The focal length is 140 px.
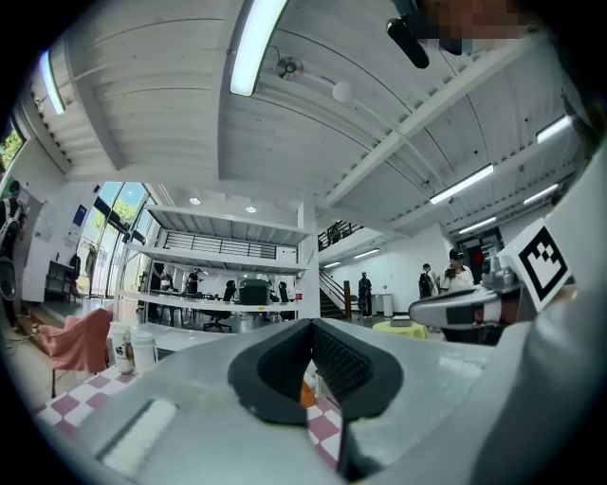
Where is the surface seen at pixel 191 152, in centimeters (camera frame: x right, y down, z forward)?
(-158.0, -129.3, 144.4)

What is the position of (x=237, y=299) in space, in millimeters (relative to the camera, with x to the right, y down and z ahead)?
(-642, 511, 1225)

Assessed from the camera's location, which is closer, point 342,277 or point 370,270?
point 370,270

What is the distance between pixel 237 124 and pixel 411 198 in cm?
313.7

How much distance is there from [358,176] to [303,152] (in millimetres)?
815

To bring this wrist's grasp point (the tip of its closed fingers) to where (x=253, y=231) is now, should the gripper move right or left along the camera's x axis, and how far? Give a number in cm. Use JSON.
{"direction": "left", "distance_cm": 61.8}

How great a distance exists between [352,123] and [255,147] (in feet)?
3.926

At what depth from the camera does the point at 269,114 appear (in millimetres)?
1167

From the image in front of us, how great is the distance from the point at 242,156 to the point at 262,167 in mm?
320

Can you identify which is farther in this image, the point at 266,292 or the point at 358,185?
the point at 358,185

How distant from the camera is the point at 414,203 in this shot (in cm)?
254.6

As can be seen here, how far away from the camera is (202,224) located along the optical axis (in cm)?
137.0

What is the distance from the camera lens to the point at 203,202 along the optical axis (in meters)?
5.778

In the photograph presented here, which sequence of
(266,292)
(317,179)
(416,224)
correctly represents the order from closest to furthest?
(266,292) → (317,179) → (416,224)

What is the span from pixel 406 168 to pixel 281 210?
569.3cm

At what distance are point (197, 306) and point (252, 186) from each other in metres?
1.800

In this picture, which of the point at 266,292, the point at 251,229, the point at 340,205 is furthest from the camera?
the point at 340,205

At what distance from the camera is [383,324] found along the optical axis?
1.476 m

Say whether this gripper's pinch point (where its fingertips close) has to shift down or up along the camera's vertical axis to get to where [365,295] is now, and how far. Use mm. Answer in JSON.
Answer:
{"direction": "down", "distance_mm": 1559}

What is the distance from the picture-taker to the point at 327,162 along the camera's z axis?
1.823 meters

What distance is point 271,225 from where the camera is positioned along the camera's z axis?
57.84 inches

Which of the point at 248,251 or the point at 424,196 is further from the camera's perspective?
the point at 248,251

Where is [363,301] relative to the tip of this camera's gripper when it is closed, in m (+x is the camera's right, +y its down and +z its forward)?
(1.867, 1.774, 4.182)

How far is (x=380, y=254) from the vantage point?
15.173 feet

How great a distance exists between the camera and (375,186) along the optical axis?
2.219 metres

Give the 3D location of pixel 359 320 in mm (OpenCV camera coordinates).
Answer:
(1583, 2210, 3778)

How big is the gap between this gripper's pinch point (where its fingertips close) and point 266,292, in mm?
1284
